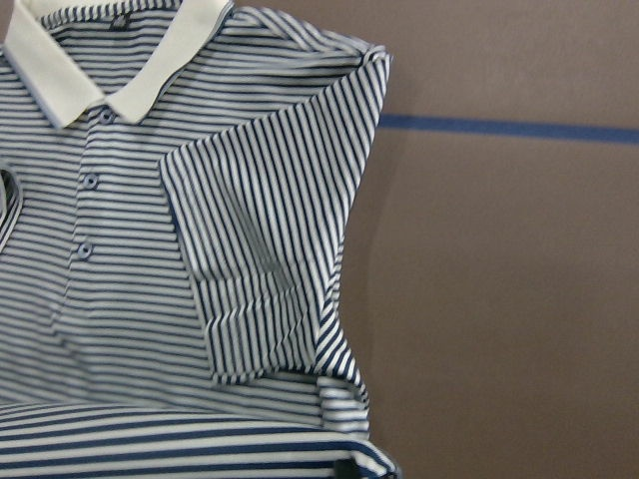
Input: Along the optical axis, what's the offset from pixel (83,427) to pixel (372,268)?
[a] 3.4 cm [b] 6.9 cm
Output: b
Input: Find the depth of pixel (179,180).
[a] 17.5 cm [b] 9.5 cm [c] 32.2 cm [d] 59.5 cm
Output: c
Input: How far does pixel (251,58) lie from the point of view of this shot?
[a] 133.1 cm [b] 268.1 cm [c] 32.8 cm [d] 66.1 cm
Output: c
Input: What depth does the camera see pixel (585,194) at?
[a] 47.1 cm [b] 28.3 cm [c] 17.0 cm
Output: b
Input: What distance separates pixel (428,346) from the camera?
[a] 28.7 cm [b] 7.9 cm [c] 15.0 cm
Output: a
